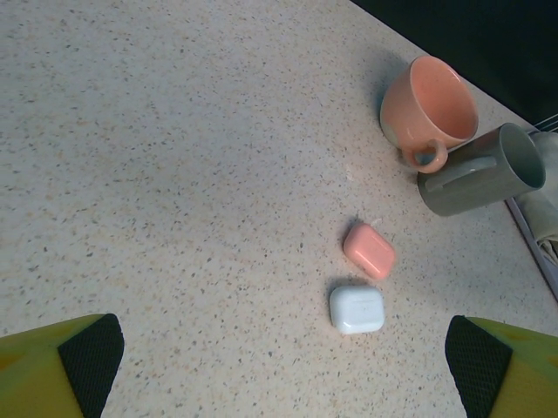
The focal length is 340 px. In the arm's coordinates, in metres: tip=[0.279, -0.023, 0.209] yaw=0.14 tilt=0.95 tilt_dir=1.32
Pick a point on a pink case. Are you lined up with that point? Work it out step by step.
Pink case: at (364, 247)
Where the gripper would land if it went straight down: (161, 338)
Error right in the picture: about 0.190 m
Error up in the picture: about 0.091 m
Picture right, in the arm's axes = (cos(yaw), sin(yaw)) = (cos(0.14), sin(0.14)) = (0.990, 0.140)
Picture up, in the arm's axes = (-sin(yaw), cos(yaw)) = (-0.140, 0.990)
Move = error right * picture right + error up * picture up = 0.190 * (0.990, 0.140) + 0.091 * (-0.140, 0.990) = (0.175, 0.117) m
Goal = tip + move = (0.279, -0.023) + (0.175, 0.117) = (0.454, 0.094) m
Length of the move = sqrt(0.175^2 + 0.117^2) = 0.211 m
Lined up (within 0.02 m)? 0.211 >= 0.02, so no
